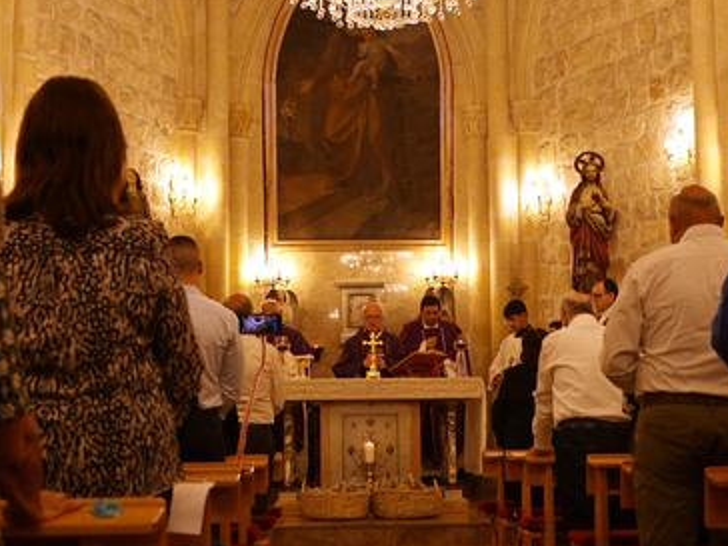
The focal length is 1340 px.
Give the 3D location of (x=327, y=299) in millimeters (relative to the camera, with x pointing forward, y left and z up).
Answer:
(17217, 473, -333)

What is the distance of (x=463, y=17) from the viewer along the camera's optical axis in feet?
57.2

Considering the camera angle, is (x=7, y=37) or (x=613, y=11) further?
(x=613, y=11)

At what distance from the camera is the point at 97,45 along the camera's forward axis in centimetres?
1403

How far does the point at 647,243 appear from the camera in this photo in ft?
47.0

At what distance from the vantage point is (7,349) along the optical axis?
8.08 ft

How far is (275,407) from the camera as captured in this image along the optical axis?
921cm

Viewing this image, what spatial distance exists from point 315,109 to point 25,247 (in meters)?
14.5

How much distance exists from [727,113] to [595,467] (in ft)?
23.1

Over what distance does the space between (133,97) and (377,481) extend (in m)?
5.47

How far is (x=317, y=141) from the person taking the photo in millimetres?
17574

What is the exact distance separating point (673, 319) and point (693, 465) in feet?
1.87

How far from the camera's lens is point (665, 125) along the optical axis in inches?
552

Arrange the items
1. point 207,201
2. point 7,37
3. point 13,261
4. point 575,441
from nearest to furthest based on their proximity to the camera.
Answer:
1. point 13,261
2. point 575,441
3. point 7,37
4. point 207,201

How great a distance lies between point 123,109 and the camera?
15.0 meters

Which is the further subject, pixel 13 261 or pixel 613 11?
pixel 613 11

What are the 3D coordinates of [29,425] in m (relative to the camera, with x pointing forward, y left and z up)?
(2.62, 0.65, -0.29)

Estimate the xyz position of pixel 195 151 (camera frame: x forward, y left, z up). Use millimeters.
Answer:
(16671, 2092, 1512)

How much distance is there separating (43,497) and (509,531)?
743 cm

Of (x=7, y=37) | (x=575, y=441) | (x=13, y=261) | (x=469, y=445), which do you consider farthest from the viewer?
(x=469, y=445)

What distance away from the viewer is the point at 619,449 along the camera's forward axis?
7.45 m

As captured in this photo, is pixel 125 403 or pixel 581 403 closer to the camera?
pixel 125 403

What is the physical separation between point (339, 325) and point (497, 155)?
2.96m
